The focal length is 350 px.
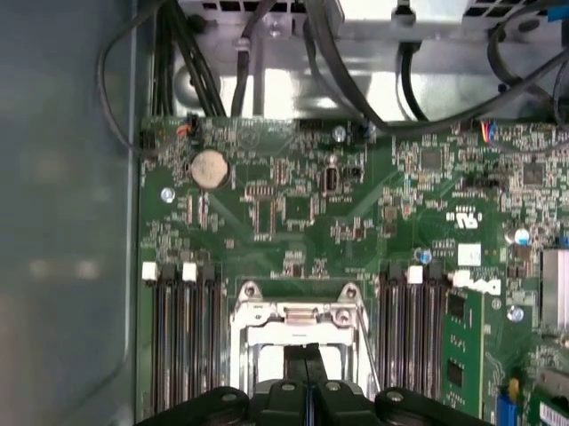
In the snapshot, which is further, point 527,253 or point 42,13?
point 527,253

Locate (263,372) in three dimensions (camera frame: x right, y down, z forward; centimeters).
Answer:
(-1.0, 8.3, 18.6)

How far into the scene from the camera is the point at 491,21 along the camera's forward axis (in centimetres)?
20.5

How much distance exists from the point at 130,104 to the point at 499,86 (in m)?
0.213

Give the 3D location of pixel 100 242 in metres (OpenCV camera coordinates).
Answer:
(-0.084, 0.012, 0.161)

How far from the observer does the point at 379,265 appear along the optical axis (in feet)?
0.640

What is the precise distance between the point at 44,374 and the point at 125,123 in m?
0.120

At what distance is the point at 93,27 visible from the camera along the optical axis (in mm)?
151

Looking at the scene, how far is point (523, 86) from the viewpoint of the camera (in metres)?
0.179

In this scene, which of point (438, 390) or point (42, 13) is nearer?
point (42, 13)

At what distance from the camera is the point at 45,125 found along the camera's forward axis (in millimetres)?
122

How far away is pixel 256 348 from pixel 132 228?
93mm

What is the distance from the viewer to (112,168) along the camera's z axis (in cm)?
17.1

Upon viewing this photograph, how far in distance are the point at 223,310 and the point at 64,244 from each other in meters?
0.089

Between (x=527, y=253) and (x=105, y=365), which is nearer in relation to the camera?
(x=105, y=365)

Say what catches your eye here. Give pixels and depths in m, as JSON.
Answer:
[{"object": "green motherboard", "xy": [293, 205], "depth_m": 0.196}]

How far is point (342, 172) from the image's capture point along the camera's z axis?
0.195 metres

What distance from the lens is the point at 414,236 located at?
19.6 cm
